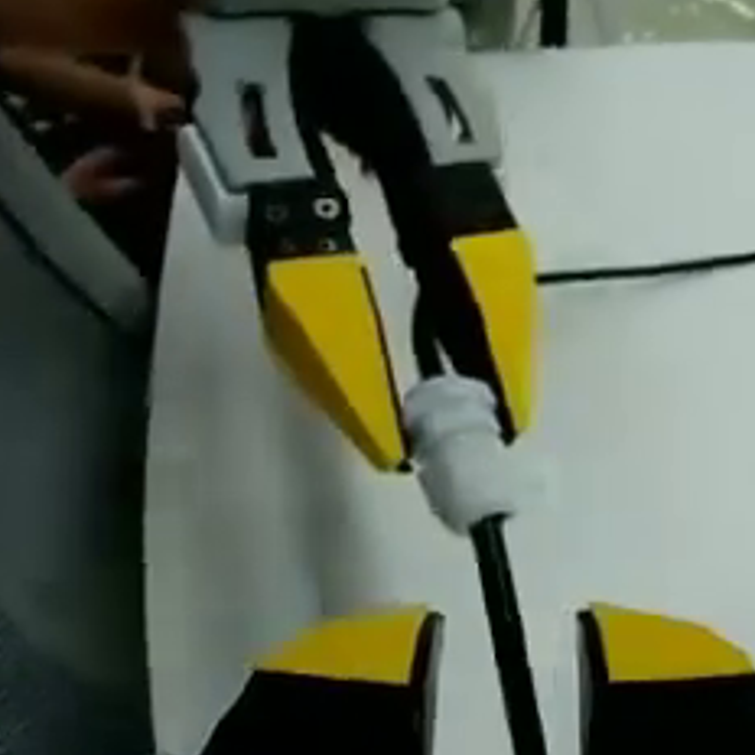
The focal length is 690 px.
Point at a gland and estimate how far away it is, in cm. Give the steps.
Location: (463, 437)
Opposite edges: (413, 474), (498, 432)
Span in pixels = √((498 - 413)² + (474 - 432)²) = 95 px
Actual span ≈ 2.0 cm
Depth = focal length · actual span / span in pixels = 690 · 2.0 / 95 = 14.5 cm
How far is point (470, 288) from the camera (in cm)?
16.1
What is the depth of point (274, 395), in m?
0.31
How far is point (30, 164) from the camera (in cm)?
29.8
